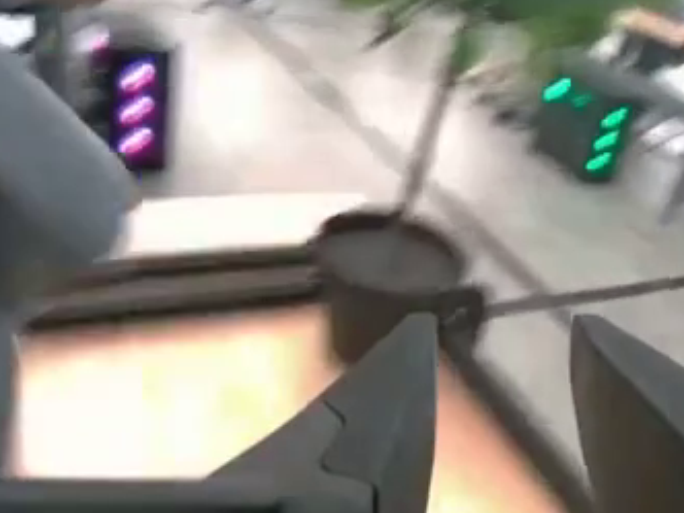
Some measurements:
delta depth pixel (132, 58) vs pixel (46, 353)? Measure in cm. 200.2 cm.
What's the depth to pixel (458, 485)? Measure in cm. 44.8 cm.
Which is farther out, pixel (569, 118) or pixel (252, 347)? Pixel (569, 118) is further.
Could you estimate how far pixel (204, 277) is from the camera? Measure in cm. Looks like 59.8 cm.
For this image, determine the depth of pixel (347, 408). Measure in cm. About 7.3 cm from the camera.
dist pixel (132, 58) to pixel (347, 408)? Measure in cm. I get 265.5 cm.
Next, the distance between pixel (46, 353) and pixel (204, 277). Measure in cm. Best guess: 13.7 cm.
